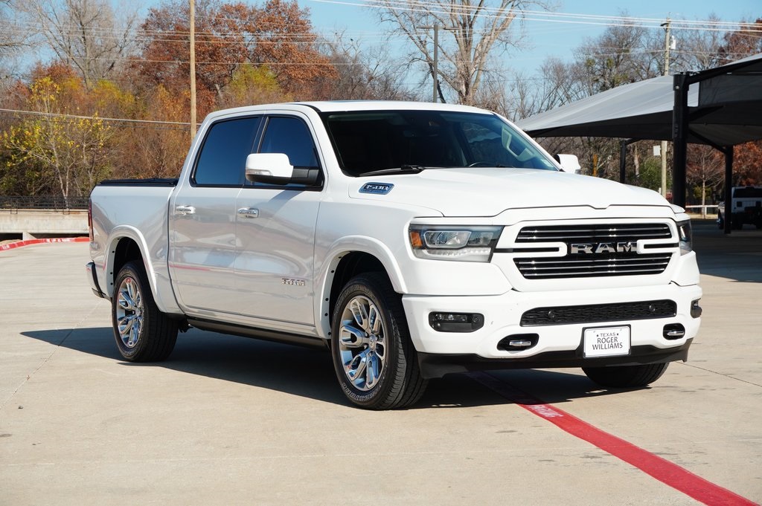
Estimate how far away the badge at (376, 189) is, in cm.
915.4
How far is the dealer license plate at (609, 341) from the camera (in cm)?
863.9
